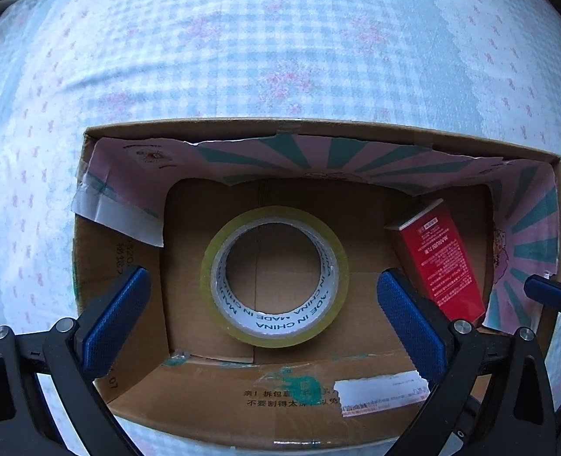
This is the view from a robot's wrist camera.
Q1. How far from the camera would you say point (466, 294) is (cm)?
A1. Roughly 16.5cm from the viewpoint.

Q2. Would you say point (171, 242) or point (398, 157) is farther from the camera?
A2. It would be point (171, 242).

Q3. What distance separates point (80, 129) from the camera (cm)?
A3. Close to 21.3cm.

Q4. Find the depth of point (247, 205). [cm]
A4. 20.3cm from the camera.

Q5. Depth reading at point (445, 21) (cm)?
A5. Depth: 20.0cm.

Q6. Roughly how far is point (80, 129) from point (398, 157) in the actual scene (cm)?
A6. My estimate is 29.6cm.

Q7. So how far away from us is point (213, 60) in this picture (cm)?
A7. 20.8cm.

